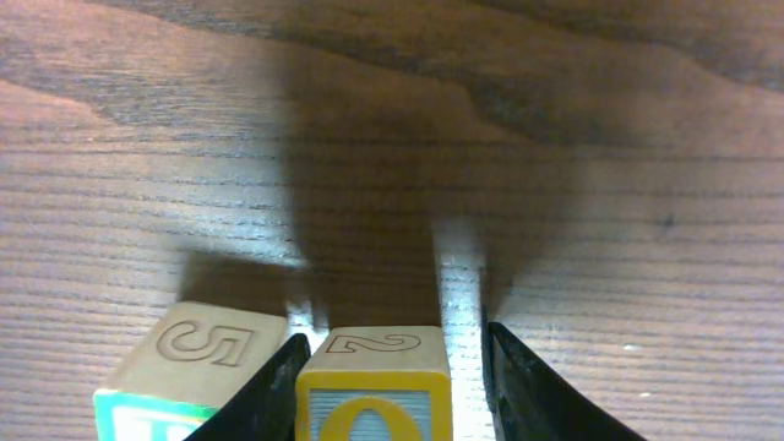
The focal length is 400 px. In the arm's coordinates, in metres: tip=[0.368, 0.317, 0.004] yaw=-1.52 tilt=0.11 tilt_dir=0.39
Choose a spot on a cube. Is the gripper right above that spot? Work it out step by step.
Cube: at (374, 385)
Spot straight below the gripper: (387, 364)
Offset right in the image: about -0.002 m
Offset up in the image: about 0.008 m, after correcting for the viewing angle (in raw pixels, the point is below the landing spot)
Image right, in the arm's axes = (cos(yaw), sin(yaw)) = (cos(-1.52), sin(-1.52)) = (0.051, -0.999)
Image up, in the arm's axes = (-sin(yaw), cos(yaw)) = (0.999, 0.051)
Move = offset right * image right + offset up * image up = -0.002 * (0.051, -0.999) + 0.008 * (0.999, 0.051) = (0.008, 0.002) m
New position = tip + move = (0.368, 0.317) + (0.008, 0.002) = (0.376, 0.319) m
Distance to move = sqrt(0.008^2 + 0.002^2) = 0.008 m
Lined up (within 0.02 m)? 0.008 < 0.02, so yes
